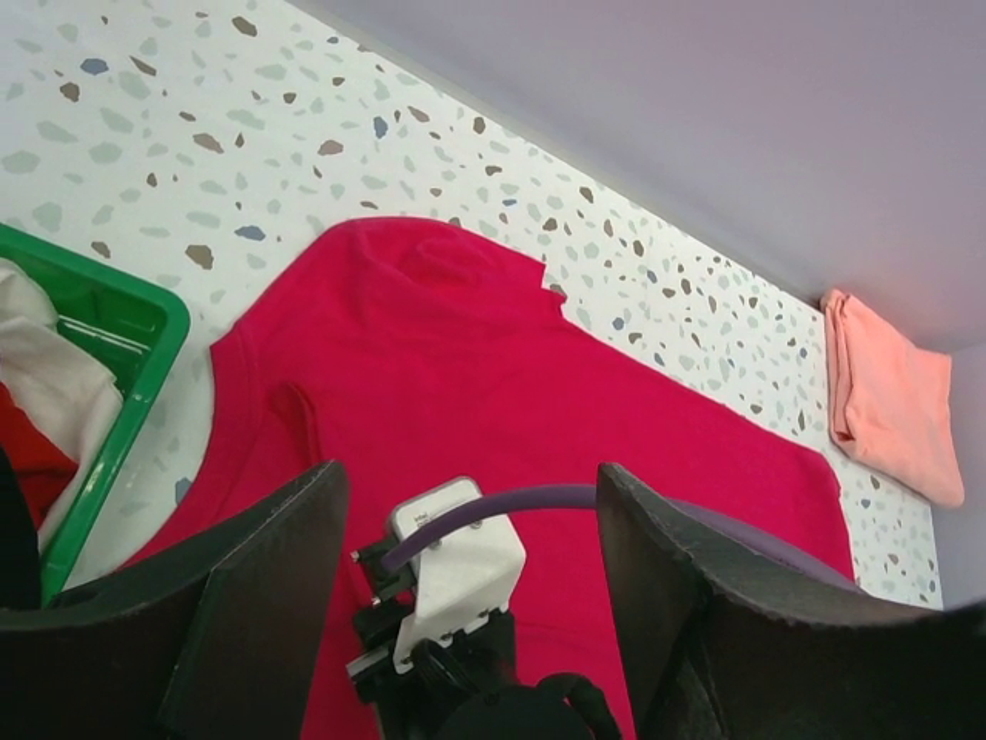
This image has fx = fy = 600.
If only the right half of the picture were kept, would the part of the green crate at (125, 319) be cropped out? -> yes
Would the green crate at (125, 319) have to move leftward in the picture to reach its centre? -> no
